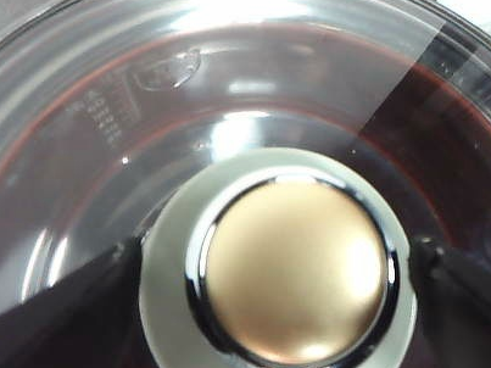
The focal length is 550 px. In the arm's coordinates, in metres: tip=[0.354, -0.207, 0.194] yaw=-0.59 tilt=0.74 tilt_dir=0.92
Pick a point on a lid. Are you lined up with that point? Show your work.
Lid: pixel (174, 67)
Spot straight below the gripper: (276, 252)
Gap right in the picture ≈ -0.036 m
Gap up in the picture ≈ 0.081 m
Picture right, in the arm's axes = (cos(yaw), sin(yaw)) = (cos(-0.59), sin(-0.59)) = (0.831, -0.556)
Picture up, in the arm's axes = (-sin(yaw), cos(yaw)) = (0.556, 0.831)
Move = gap right * picture right + gap up * picture up = -0.036 * (0.831, -0.556) + 0.081 * (0.556, 0.831) = (0.015, 0.087) m
Goal = tip + move = (0.354, -0.207) + (0.015, 0.087) = (0.369, -0.120) m
Distance to move = sqrt(0.015^2 + 0.087^2) = 0.088 m
Lined up (within 0.02 m)? 0.088 >= 0.02, so no
